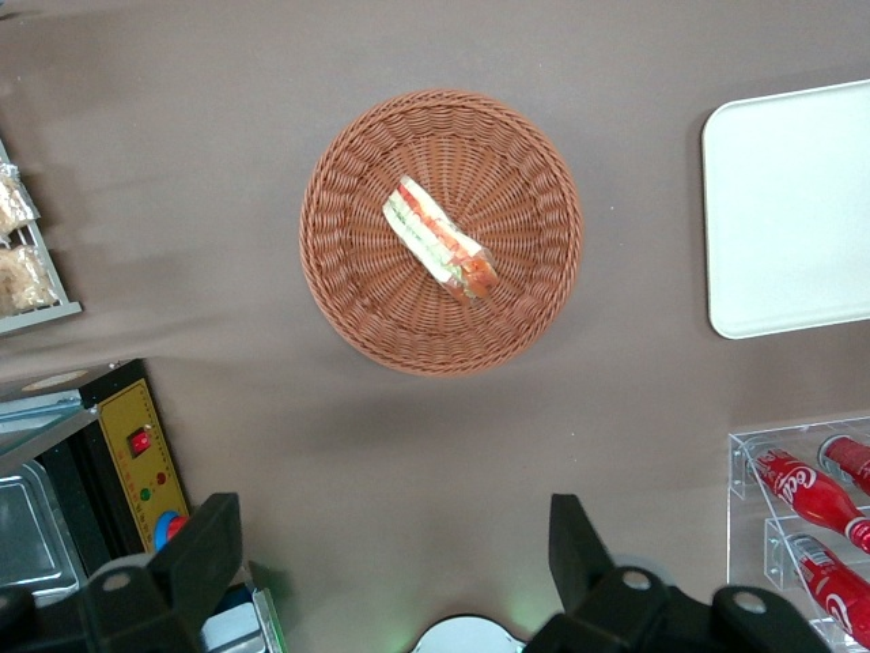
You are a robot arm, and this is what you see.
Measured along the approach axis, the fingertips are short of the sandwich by 35.2 centimetres.
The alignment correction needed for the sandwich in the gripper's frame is 1.4 centimetres to the right and 8.4 centimetres up.
